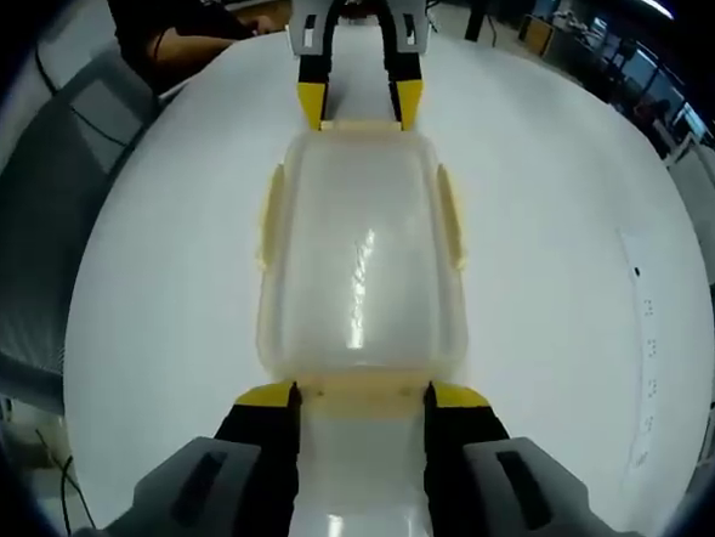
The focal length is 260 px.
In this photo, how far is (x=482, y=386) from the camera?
0.12m

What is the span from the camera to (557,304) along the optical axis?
0.14m

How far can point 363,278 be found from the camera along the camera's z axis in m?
0.14

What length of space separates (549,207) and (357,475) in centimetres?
24.3

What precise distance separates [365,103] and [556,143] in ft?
0.74

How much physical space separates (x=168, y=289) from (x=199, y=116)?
0.22m

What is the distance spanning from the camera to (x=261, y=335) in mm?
135

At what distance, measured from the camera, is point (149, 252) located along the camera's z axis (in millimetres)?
157

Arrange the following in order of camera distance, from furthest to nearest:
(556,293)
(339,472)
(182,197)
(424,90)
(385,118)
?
(424,90), (385,118), (182,197), (556,293), (339,472)

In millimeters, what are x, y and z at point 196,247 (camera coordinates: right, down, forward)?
(-116, -16, 158)

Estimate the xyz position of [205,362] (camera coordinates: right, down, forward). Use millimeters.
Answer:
(-93, 57, 129)

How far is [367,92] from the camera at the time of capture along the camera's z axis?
22.3cm

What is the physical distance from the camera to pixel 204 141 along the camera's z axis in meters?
0.20

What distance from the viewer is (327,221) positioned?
154 mm

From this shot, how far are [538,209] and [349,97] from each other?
206mm

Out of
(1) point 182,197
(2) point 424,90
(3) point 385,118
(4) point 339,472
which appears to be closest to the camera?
(4) point 339,472

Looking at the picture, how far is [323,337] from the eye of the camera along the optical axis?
0.13 m

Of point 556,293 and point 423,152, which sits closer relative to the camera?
point 556,293

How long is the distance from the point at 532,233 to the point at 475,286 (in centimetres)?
7.2

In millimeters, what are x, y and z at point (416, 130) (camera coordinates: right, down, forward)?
(52, -121, 198)

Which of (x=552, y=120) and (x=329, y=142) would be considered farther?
(x=552, y=120)

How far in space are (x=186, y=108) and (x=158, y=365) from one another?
31.3cm

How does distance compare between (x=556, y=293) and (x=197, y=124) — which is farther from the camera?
(x=197, y=124)
